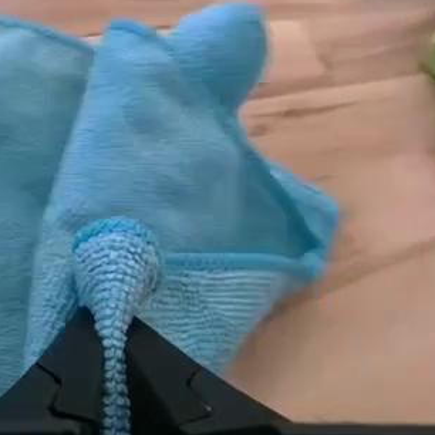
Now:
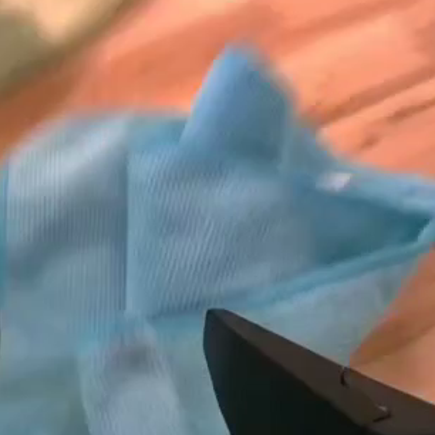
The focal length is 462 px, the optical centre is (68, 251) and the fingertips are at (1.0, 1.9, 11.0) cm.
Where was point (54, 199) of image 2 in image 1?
out of view
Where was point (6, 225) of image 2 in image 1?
out of view
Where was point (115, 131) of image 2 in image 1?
[11, 42]
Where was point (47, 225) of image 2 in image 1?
out of view
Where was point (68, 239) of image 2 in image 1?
out of view
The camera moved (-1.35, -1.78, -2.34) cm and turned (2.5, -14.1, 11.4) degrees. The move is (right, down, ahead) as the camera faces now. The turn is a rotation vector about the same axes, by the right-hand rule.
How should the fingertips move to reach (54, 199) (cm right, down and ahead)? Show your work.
Same point in image 1: out of view, so can't triangulate
Depth ~ 18.9 cm
Right of the camera = (x - centre x) * depth / focal length = (54 - 68) * 18.9 / 462 = -0.6 cm
Down from the camera = (y - centre y) * depth / focal length = (199 - 251) * 18.9 / 462 = -2.1 cm
From the fingertips = (right, down, depth) - fingertips = (-0.6, -2.1, 18.9) - (1.0, 1.9, 11.0) = (-1.6, -4.0, 7.9) cm
Between the fingers? no
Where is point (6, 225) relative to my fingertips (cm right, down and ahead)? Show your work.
Same point in image 1: out of view, so can't triangulate
Depth ~ 18.9 cm
Right of the camera = (x - centre x) * depth / focal length = (6 - 68) * 18.9 / 462 = -2.5 cm
Down from the camera = (y - centre y) * depth / focal length = (225 - 251) * 18.9 / 462 = -1.1 cm
From the fingertips = (right, down, depth) - fingertips = (-2.5, -1.1, 18.9) - (1.0, 1.9, 11.0) = (-3.5, -3.0, 7.9) cm
Between the fingers? no
